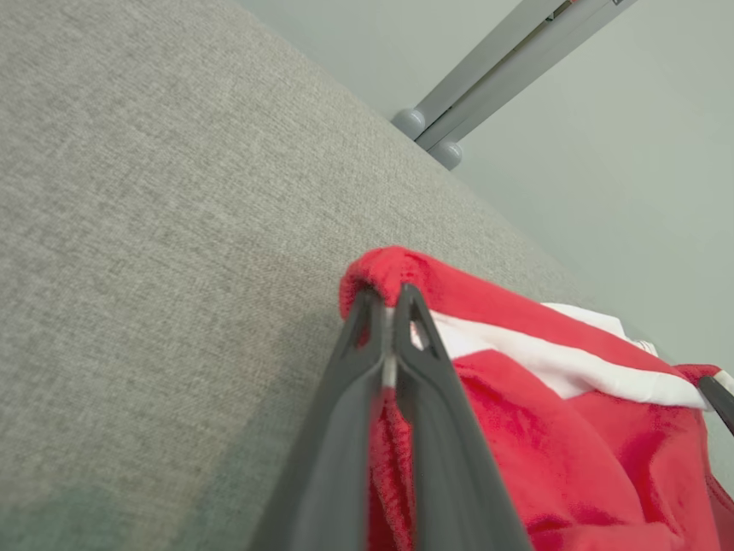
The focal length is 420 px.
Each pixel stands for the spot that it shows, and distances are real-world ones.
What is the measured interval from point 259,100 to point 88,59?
59 mm

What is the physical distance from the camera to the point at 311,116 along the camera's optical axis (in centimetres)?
18.3

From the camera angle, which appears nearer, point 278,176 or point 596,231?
point 278,176

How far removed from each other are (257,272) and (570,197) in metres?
0.55

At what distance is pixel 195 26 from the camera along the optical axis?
16.3cm

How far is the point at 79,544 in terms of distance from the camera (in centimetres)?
8.2

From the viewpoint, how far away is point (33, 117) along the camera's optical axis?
0.11 meters

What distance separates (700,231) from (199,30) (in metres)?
0.66

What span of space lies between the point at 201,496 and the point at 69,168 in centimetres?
9.1

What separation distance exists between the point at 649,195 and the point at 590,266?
15.2 centimetres

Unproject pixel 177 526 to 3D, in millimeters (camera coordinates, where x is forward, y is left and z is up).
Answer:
(93, 43, -57)

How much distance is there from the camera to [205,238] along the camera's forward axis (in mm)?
126

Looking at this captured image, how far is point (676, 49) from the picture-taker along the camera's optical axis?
40.3cm

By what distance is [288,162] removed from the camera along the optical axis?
161 millimetres

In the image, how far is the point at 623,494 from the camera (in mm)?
155

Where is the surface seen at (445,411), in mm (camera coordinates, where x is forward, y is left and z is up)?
(71, -14, -23)

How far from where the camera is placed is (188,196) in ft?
0.42

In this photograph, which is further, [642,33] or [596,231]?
[596,231]

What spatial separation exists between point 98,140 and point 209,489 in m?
0.10

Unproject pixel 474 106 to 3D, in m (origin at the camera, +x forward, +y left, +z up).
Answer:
(0.502, -0.131, 0.206)

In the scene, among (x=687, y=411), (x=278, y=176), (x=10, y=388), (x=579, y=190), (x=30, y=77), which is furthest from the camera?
(x=579, y=190)

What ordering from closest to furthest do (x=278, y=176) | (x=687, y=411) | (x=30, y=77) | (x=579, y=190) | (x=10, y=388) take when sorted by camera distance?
(x=10, y=388)
(x=30, y=77)
(x=278, y=176)
(x=687, y=411)
(x=579, y=190)
